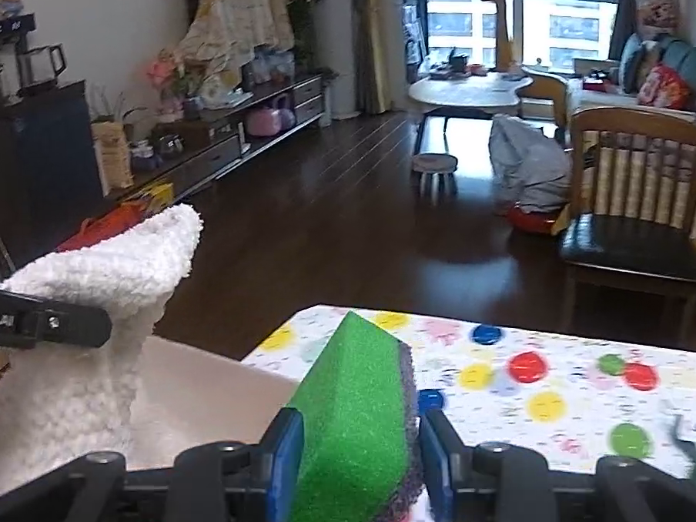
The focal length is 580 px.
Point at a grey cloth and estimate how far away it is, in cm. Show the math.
Pixel: (531, 170)
Edge pixels: (524, 209), (533, 125)
Size in the image = √((533 - 524)² + (209 - 125)²) = 84 px
Actual size ≈ 37.2 cm
Distance from the camera = focal length · actual size / size in the image = 580 · 37.2 / 84 = 256.9 cm
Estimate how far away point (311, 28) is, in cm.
415.8
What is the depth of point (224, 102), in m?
3.26
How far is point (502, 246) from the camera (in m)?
2.46
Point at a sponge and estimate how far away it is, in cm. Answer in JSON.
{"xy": [360, 473], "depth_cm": 12.5}
